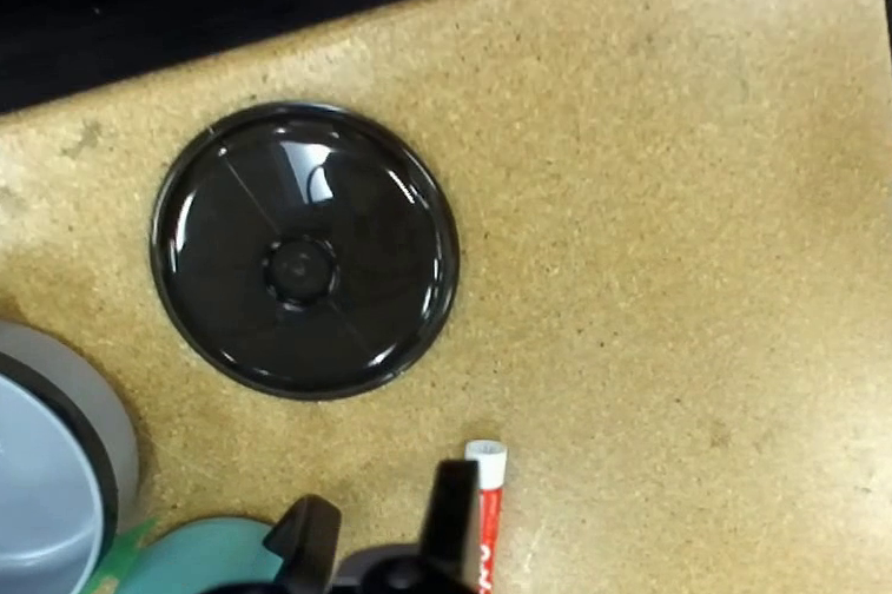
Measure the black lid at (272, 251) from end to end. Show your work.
True size ≈ 12.0 cm
Edge pixels: (151, 251), (456, 251)
Size in the image = 456 - 151 = 305 px
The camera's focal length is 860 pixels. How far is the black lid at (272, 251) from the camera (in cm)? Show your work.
Distance = focal length · true size / size in the image = 860 · 12.0 / 305 = 33.8 cm
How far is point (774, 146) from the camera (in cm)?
37.0
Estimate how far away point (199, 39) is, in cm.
101.5
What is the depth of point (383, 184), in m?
0.346
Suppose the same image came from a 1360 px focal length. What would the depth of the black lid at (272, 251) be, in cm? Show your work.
Distance = focal length · true size / size in the image = 1360 · 12.0 / 305 = 53.5 cm
